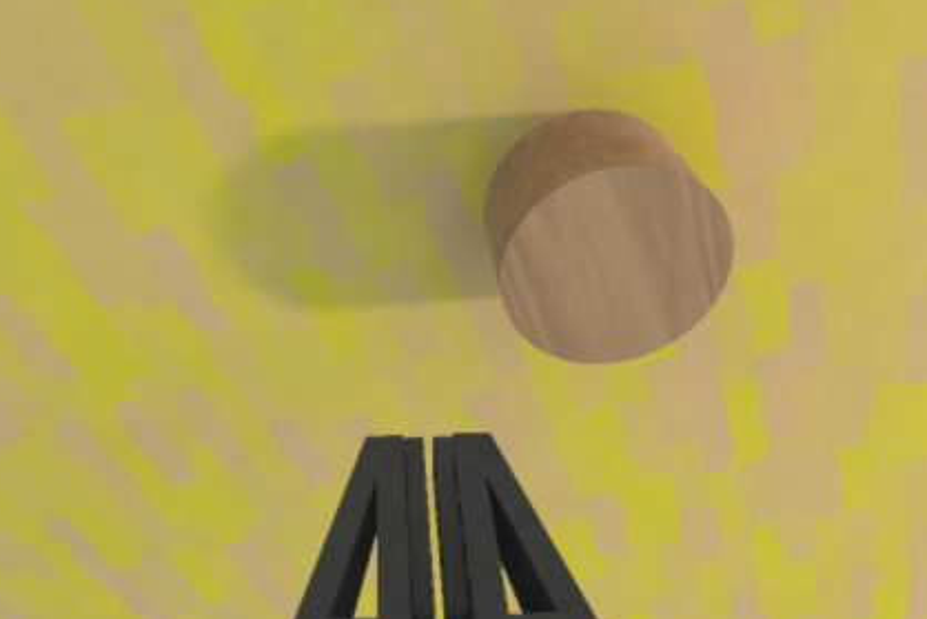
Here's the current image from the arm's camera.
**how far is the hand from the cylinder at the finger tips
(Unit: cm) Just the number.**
5.5

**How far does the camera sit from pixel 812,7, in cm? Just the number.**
12.8

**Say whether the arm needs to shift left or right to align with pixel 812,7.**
right

